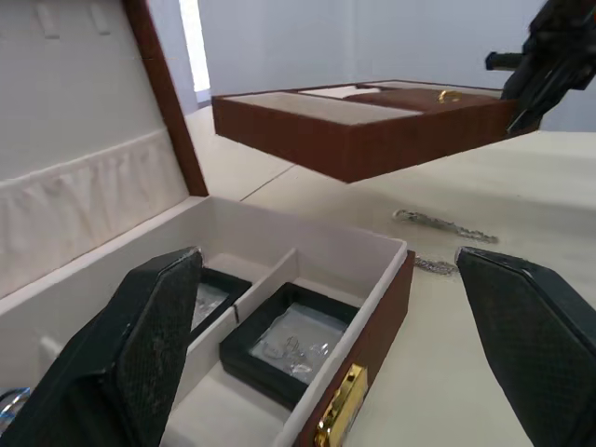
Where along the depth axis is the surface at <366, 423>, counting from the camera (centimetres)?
roughly 18.2 cm
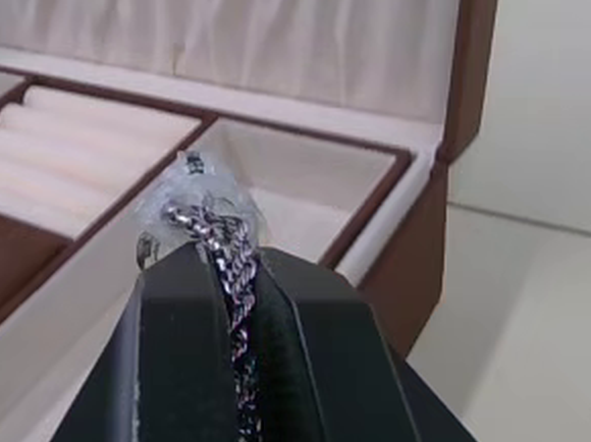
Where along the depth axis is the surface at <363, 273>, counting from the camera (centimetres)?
roughly 20.3 cm
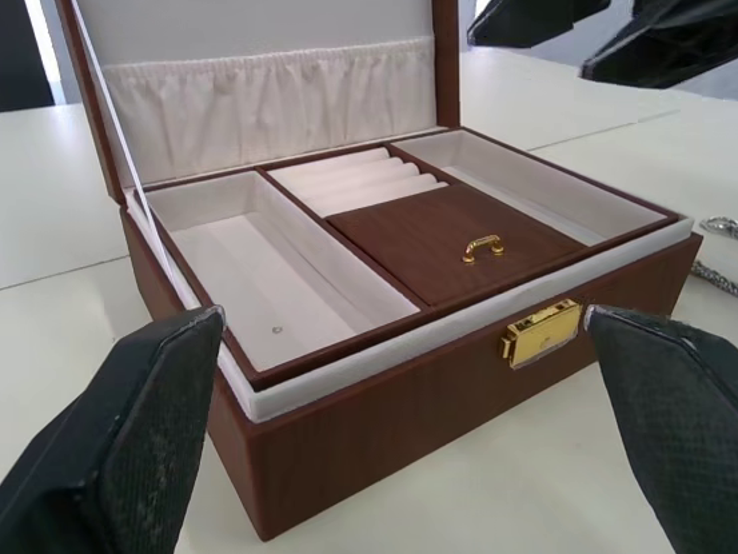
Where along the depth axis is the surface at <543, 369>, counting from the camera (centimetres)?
roughly 21.6 cm
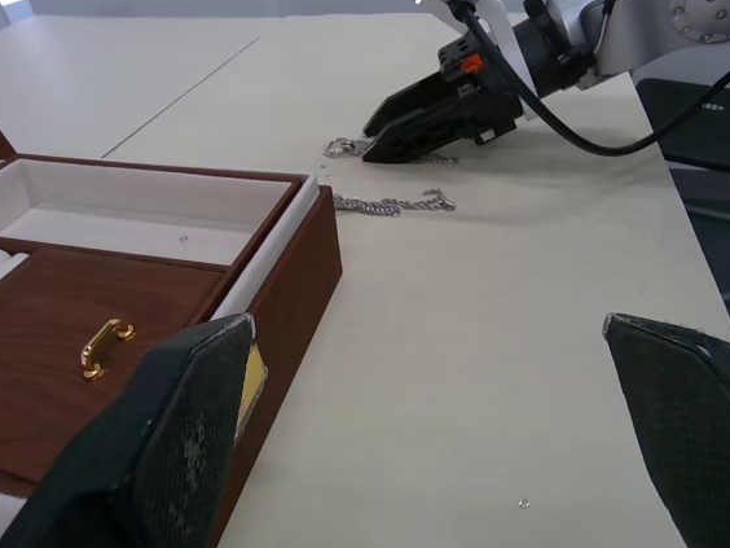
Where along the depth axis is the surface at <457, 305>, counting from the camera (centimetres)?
roughly 23.6 cm
